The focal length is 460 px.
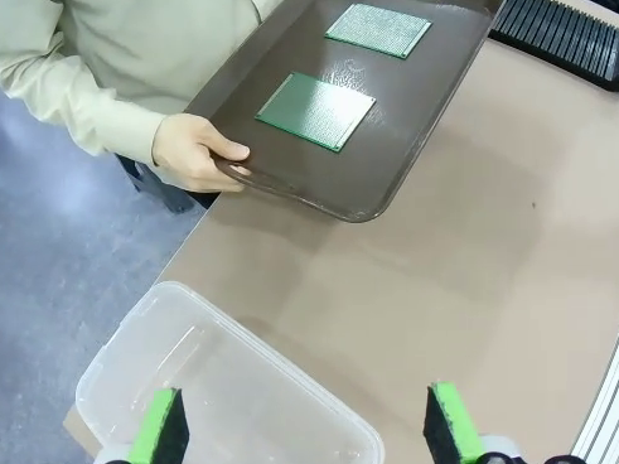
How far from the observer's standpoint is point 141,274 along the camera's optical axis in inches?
63.94

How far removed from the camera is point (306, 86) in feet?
1.71

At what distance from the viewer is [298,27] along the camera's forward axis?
581 millimetres

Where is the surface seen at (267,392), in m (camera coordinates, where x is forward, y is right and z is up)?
(0.532, -0.051, -0.196)

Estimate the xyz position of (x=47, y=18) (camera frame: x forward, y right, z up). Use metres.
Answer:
(0.439, -0.311, 0.260)

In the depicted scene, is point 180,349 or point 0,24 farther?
point 180,349

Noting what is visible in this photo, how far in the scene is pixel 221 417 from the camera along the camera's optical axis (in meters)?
0.53

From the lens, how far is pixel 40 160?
202.3 cm

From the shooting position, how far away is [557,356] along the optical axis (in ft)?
1.62

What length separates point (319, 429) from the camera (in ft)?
1.65

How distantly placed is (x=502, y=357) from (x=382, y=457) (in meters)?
0.21

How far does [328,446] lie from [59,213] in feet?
5.93

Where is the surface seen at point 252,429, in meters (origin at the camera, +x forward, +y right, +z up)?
(0.515, -0.069, -0.239)

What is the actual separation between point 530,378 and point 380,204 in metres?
0.29

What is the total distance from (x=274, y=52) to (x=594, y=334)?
1.823 feet

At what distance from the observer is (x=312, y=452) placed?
492 mm

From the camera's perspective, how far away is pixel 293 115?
506 mm

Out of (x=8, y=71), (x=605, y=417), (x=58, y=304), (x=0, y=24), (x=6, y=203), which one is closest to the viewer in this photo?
(x=0, y=24)

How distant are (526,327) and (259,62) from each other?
48.1 cm

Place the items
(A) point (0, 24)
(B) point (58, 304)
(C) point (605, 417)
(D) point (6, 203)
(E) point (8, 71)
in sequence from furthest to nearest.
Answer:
(D) point (6, 203)
(B) point (58, 304)
(C) point (605, 417)
(E) point (8, 71)
(A) point (0, 24)

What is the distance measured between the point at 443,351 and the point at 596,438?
0.32 meters

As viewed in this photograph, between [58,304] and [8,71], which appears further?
[58,304]

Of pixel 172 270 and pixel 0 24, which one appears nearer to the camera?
pixel 0 24
